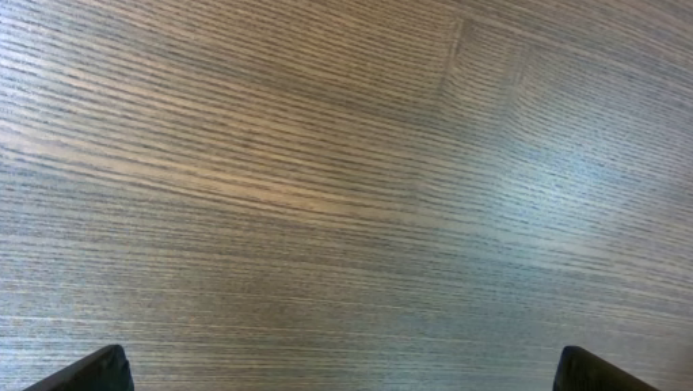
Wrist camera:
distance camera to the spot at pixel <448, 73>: 19.3 cm
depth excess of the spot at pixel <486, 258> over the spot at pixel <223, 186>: 4.4 cm
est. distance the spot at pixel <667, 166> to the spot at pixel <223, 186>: 23.8 cm
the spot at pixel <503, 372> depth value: 23.6 cm
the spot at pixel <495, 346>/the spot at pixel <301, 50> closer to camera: the spot at pixel <301, 50>
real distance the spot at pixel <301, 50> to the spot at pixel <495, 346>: 17.7 cm
